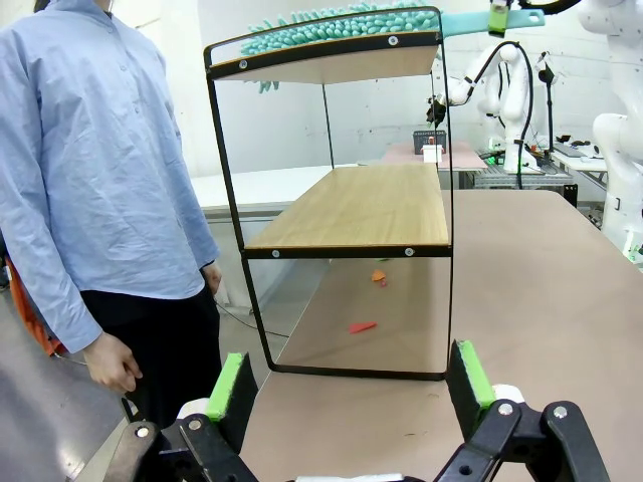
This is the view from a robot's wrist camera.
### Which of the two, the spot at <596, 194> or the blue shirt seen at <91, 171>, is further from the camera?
the spot at <596, 194>

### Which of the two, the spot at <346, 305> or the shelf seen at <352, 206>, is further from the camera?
the spot at <346, 305>

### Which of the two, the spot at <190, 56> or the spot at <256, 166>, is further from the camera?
the spot at <256, 166>

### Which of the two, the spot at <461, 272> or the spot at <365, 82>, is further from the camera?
the spot at <365, 82>

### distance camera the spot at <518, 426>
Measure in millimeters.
89 millimeters

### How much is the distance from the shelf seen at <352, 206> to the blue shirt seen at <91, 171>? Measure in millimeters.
373 millimeters

